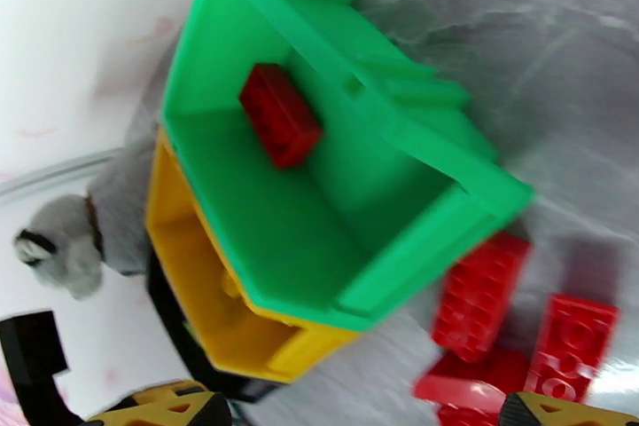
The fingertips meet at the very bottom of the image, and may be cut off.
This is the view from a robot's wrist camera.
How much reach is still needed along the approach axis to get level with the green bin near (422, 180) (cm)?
12.0 cm
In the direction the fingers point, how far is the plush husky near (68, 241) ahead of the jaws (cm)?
18.0 cm
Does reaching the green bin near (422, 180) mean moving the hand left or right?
right
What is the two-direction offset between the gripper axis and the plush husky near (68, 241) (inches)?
left by 11.3 in, down by 2.0 in
